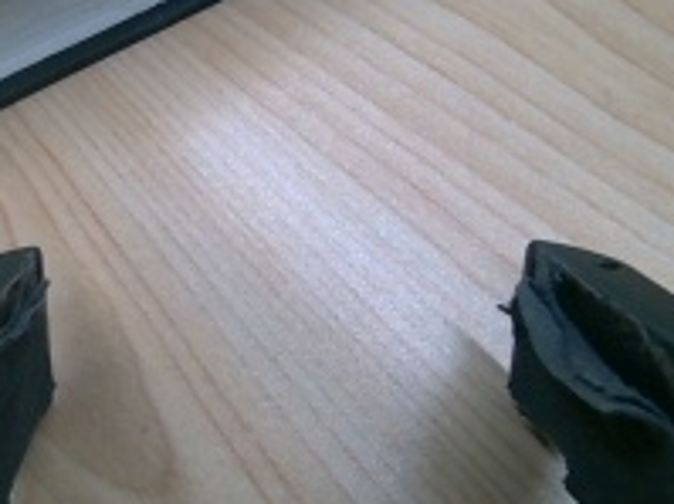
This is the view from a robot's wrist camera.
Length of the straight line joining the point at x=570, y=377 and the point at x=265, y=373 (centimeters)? 4.4 centimeters.
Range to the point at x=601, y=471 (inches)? 3.1 inches.
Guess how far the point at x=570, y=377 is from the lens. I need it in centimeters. 8.0 centimeters.
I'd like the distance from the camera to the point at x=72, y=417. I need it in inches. 3.9 inches.
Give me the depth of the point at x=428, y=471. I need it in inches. 4.1 inches.
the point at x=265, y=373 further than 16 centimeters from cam No.
